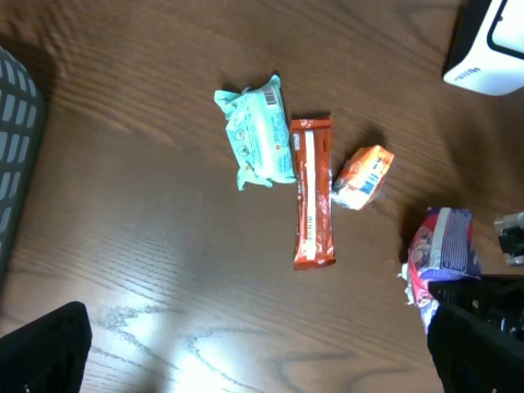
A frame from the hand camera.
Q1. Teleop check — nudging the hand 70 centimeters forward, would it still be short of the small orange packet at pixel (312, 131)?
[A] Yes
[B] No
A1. B

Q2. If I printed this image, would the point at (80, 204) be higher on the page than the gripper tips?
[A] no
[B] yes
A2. B

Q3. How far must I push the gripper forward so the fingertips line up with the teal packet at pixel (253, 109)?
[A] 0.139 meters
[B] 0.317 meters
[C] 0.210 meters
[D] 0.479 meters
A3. B

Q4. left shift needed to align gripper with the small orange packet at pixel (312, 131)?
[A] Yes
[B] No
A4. B

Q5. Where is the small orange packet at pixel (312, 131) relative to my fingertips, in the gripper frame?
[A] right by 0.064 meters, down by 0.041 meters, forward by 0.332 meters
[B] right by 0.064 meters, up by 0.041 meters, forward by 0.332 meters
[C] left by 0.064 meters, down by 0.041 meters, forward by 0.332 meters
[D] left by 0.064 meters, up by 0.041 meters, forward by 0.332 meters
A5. A

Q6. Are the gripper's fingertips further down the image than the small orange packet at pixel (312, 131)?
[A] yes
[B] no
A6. A

